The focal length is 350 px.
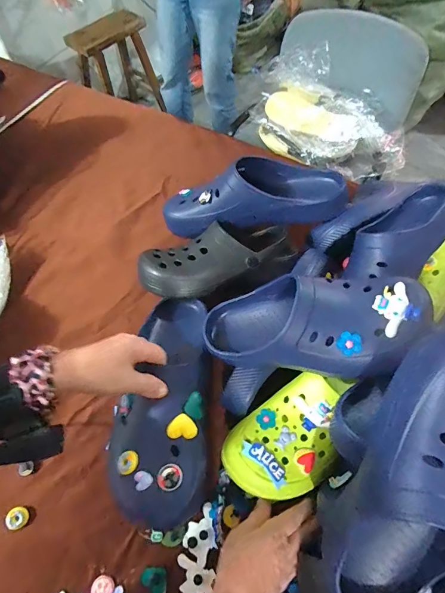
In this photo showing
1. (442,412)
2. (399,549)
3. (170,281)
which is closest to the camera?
(442,412)

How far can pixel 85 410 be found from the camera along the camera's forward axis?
503mm

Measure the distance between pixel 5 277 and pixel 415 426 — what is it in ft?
2.039

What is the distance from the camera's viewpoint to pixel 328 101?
1.079 meters

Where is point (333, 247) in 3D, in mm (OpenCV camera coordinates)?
(175, -78, 546)

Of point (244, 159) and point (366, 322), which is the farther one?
point (244, 159)

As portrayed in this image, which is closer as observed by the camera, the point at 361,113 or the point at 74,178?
the point at 74,178

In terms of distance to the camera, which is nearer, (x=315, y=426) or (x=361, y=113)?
(x=315, y=426)

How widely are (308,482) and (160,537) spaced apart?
197 mm

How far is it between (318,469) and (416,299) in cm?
23.2

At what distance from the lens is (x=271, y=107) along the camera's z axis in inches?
44.58

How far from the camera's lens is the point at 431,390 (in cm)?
27.2

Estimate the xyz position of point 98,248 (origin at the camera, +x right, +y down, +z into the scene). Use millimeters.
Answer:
(-227, -88, 636)

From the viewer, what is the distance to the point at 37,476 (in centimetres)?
46.0

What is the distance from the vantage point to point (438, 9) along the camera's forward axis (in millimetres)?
1328

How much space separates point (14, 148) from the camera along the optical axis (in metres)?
0.752

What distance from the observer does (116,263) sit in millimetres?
619

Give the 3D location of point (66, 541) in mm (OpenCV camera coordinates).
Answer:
(-193, 303, 429)

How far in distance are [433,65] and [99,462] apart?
6.348 ft

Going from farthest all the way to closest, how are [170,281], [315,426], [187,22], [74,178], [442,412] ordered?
[187,22], [74,178], [170,281], [315,426], [442,412]

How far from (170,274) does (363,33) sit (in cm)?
107.3

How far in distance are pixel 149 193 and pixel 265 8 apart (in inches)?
63.62

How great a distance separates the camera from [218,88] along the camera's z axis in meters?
1.485
